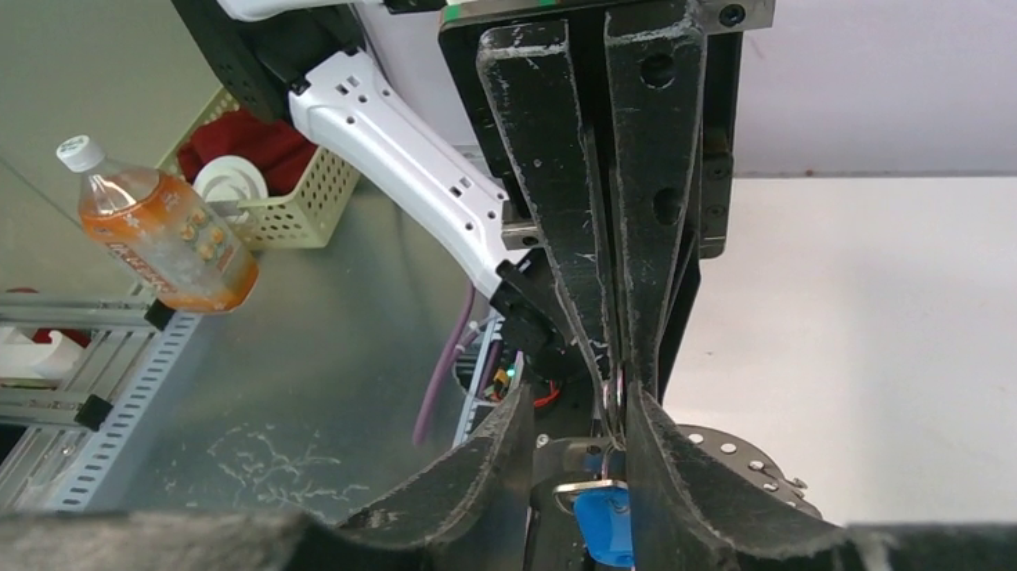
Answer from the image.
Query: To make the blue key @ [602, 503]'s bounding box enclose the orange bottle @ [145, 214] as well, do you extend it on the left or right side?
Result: left
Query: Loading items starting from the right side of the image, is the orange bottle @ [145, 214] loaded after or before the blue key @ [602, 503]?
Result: after
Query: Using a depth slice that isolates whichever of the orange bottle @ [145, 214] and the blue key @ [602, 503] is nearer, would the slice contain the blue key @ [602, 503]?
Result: yes
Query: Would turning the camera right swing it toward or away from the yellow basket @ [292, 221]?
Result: away from
